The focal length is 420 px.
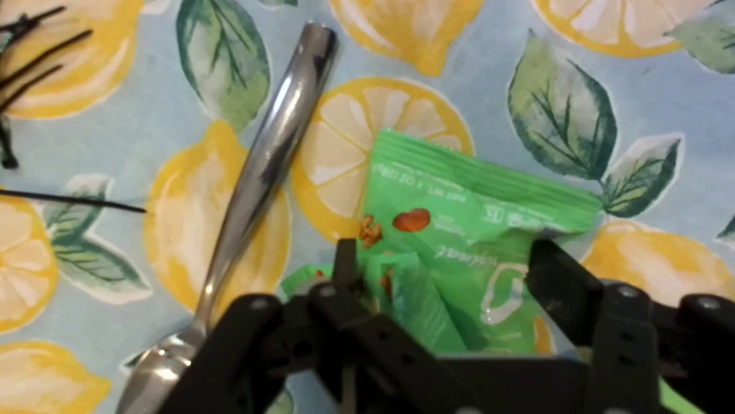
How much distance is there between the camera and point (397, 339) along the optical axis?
0.299 ft

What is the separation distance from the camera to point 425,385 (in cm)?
7.6

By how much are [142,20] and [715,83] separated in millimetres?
228

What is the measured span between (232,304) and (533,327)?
0.401 feet

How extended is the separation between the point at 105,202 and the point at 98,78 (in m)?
0.053

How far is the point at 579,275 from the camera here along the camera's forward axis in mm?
130

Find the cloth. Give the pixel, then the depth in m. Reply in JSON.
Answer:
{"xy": [476, 98], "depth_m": 0.170}

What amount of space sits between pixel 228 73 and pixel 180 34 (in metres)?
0.025

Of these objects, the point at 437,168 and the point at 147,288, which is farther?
the point at 147,288

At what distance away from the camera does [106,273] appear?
0.190 m

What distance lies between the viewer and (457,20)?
16.6cm

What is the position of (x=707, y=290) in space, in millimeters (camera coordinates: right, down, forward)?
(141, 34, 175)

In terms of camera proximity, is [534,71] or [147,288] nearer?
[534,71]

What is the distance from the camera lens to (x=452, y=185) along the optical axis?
0.522 ft

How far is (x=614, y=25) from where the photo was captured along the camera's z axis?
0.163m

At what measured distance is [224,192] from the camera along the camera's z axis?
180 mm

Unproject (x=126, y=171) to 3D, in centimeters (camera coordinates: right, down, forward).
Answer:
(-10.4, -1.5, 18.2)

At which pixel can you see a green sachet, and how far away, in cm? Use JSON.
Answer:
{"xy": [459, 196], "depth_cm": 15.9}

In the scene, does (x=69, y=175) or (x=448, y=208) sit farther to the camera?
(x=69, y=175)
